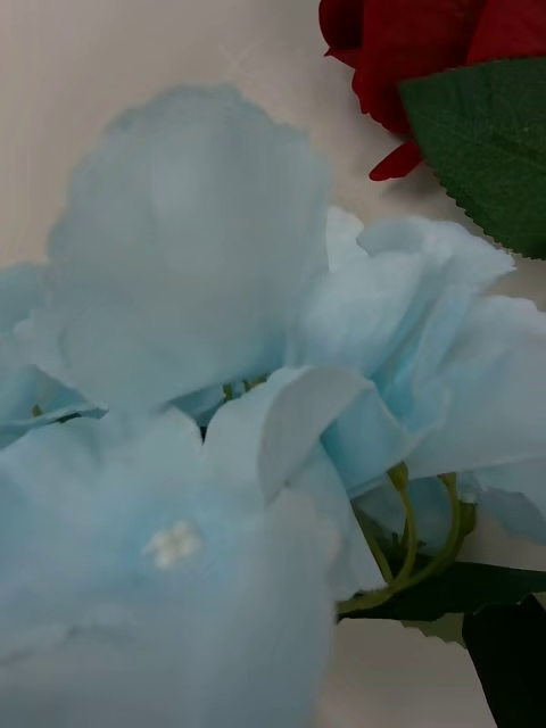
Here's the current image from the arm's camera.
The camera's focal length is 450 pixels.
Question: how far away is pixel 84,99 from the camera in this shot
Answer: 0.159 meters.

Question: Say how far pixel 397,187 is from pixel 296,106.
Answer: 0.045 meters.

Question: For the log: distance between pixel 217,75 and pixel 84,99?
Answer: 0.049 meters.

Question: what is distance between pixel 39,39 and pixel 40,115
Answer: 0.028 meters.

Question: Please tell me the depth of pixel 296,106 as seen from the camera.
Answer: 0.154 meters.

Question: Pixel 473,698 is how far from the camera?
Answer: 0.148 meters.

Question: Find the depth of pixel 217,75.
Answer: 0.156 meters.

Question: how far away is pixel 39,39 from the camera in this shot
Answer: 0.160 meters.

